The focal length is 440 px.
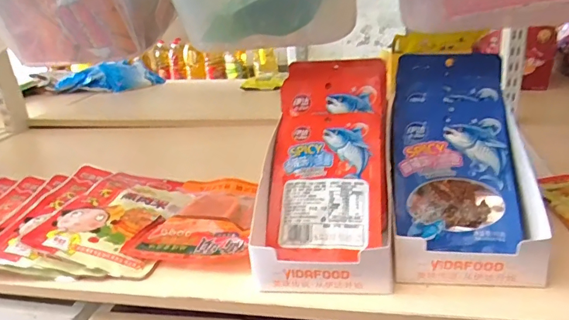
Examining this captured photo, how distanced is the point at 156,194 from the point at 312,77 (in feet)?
0.830

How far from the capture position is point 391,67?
0.508 m

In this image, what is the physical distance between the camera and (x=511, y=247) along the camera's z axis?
0.390m

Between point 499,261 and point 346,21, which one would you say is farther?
point 346,21

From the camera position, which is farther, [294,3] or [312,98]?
[312,98]

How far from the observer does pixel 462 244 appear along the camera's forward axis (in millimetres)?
411

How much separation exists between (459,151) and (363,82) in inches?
4.98

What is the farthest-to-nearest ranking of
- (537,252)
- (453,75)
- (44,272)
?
(453,75) > (44,272) > (537,252)

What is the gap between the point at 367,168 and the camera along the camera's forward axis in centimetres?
45.3

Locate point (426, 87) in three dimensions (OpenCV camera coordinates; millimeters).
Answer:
(162, -82, 504)

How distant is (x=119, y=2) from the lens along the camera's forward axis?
407 mm

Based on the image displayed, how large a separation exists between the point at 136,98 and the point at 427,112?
89.9 cm

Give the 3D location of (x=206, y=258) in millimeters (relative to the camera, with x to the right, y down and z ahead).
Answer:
(-78, 98, 441)

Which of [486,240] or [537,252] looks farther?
[486,240]

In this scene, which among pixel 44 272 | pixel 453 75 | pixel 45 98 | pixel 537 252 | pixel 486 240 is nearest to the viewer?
pixel 537 252

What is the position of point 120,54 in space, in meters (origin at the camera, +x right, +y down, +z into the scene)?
(-0.162, -0.104, 0.439)

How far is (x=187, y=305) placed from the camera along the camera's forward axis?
1.353 feet

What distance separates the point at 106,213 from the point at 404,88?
0.374 meters

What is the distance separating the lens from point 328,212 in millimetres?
440

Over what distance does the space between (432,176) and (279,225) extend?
16.3 centimetres

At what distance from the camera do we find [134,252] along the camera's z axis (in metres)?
0.465

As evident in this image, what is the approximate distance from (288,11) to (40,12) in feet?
0.776

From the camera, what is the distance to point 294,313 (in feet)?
1.263
